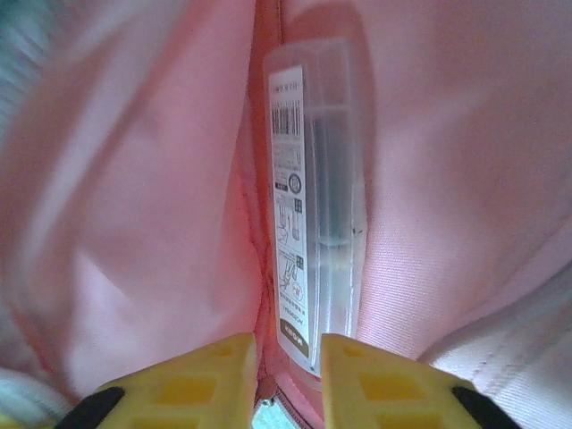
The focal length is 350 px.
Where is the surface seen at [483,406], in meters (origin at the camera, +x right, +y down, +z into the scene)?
(0.033, 0.032, 0.058)

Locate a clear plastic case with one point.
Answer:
(326, 178)

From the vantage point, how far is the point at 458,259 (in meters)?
0.097

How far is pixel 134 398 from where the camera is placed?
0.200ft

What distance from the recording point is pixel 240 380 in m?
0.067

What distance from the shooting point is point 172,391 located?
0.066 m

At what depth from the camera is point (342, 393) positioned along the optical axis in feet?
0.206

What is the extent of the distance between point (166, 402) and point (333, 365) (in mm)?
33

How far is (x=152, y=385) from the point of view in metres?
0.065

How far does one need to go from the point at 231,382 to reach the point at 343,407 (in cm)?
2.1

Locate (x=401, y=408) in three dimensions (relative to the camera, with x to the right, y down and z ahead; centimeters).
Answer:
(1.9, 3.2, 5.8)

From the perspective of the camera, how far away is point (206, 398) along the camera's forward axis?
66mm

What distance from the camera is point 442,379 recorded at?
67 mm
